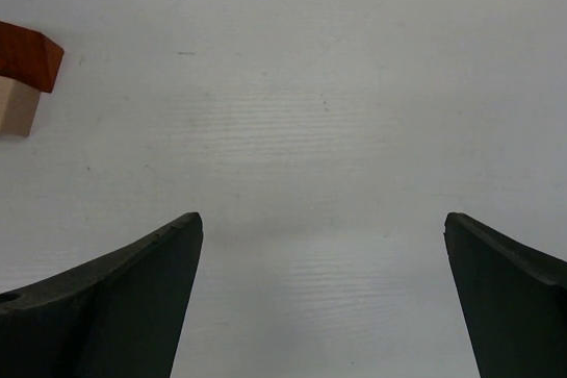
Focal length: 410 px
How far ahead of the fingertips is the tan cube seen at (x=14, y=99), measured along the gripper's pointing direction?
0.085 m
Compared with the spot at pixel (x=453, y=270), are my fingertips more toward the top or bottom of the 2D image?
Top
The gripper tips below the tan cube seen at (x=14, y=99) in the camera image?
Yes
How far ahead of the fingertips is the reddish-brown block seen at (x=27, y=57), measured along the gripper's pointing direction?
0.110 m
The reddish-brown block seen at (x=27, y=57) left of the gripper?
Yes
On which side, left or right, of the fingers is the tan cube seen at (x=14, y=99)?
Left
